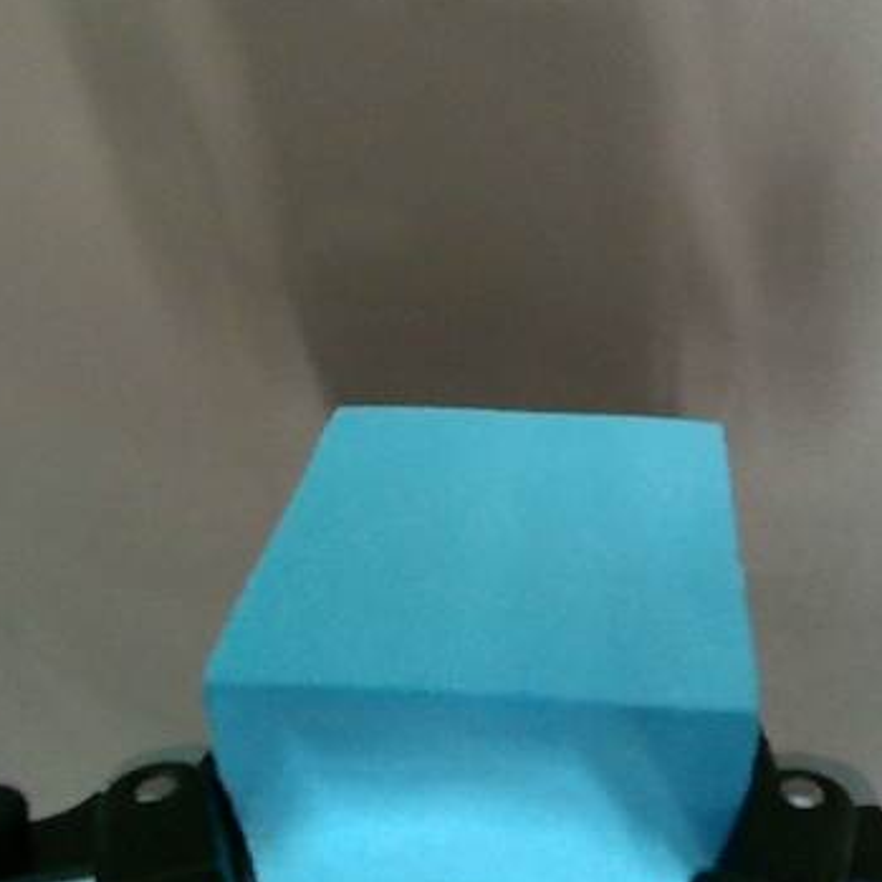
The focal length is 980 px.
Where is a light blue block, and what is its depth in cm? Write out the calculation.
Position in the image: (483, 673)
Edge pixels: (208, 679), (754, 679)
Span in pixels = 754 − 208 = 546 px
Physical span ≈ 5.9 cm
Depth = focal length × physical span / span in pixels = 980 × 5.9 / 546 = 10.6 cm
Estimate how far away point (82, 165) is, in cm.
19.8
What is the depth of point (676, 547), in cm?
12.8
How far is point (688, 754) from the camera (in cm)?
10.6
